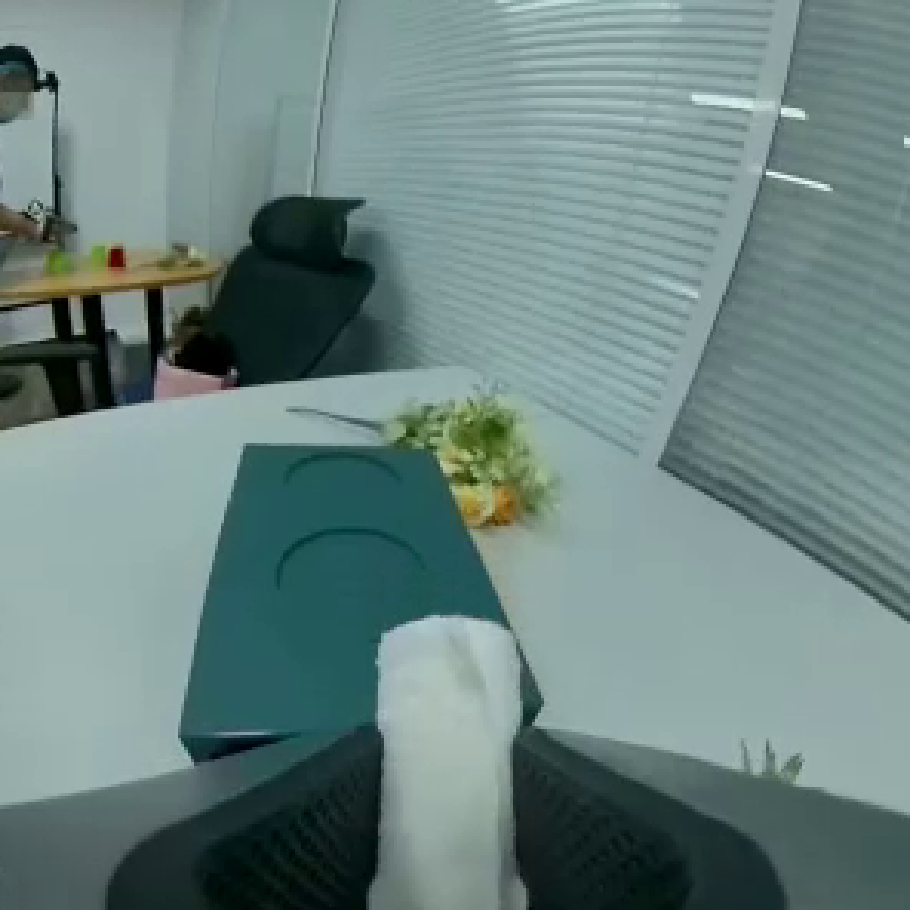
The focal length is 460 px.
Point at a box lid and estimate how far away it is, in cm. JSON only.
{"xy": [330, 582], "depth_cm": 23.8}
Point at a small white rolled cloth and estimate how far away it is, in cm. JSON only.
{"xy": [444, 828], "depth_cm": 9.5}
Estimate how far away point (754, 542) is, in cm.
48.0
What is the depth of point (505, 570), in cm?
38.0
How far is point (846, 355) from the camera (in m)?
0.419
